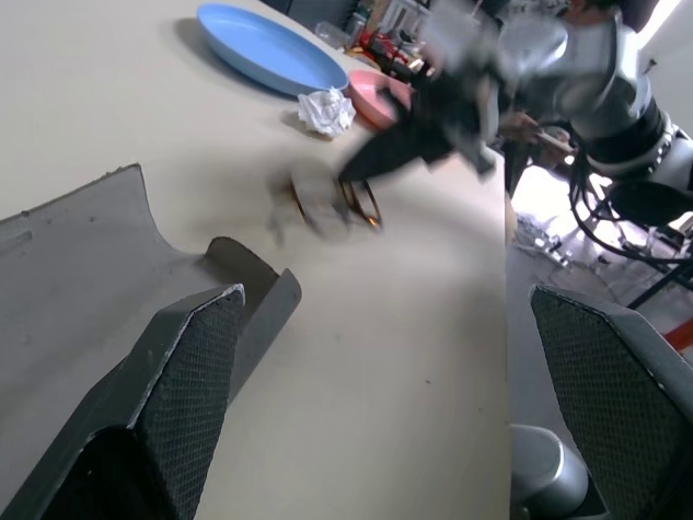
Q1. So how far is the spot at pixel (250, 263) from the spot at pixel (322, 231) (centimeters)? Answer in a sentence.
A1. The distance separating the spot at pixel (250, 263) and the spot at pixel (322, 231) is roughly 10.2 cm.

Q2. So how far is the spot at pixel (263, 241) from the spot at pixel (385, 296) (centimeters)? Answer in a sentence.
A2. The distance separating the spot at pixel (263, 241) and the spot at pixel (385, 296) is roughly 9.6 cm.

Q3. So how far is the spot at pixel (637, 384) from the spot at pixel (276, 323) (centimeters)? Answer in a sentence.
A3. The distance separating the spot at pixel (637, 384) and the spot at pixel (276, 323) is roughly 18.0 cm.

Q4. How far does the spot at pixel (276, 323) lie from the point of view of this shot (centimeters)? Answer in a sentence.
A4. The camera is separated from the spot at pixel (276, 323) by 22.4 cm.

